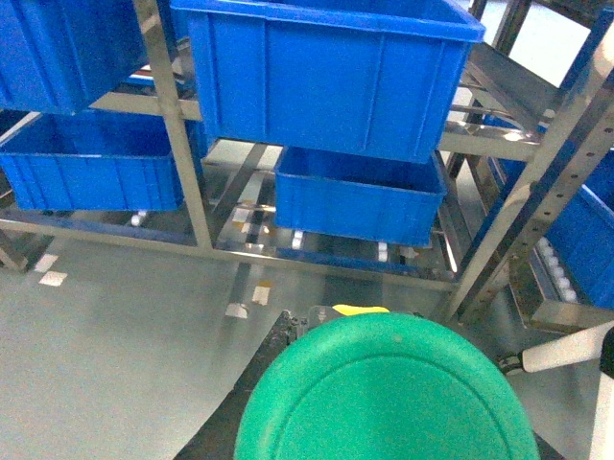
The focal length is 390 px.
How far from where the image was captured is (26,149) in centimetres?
102.9

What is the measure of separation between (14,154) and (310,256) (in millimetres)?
749

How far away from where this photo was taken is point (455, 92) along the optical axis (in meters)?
0.480

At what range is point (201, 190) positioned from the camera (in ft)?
2.776

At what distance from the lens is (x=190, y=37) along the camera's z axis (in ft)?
1.511

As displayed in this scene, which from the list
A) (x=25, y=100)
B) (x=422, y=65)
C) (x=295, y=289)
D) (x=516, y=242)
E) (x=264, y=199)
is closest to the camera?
(x=422, y=65)

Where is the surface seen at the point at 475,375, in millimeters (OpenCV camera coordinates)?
(27, 23, 63)

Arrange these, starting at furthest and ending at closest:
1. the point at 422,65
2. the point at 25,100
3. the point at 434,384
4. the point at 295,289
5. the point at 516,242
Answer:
the point at 295,289
the point at 516,242
the point at 25,100
the point at 422,65
the point at 434,384

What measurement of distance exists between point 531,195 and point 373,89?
533mm

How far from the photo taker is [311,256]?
0.981 meters

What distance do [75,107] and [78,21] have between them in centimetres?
11.7

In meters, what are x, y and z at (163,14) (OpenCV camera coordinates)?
(-0.222, -0.332, 0.565)

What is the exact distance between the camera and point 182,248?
0.989 m

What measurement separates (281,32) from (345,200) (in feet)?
1.844

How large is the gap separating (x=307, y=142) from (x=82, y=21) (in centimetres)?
36.7

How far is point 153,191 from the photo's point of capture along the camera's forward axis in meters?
1.011

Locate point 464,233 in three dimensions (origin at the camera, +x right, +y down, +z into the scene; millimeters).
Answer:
(408, -14, 1038)

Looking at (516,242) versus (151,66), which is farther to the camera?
(516,242)

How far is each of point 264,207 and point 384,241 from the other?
0.419 m

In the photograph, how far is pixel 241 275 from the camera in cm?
125.2

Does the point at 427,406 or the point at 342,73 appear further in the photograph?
the point at 342,73

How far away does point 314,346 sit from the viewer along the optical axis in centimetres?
6.8

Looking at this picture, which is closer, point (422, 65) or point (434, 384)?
point (434, 384)
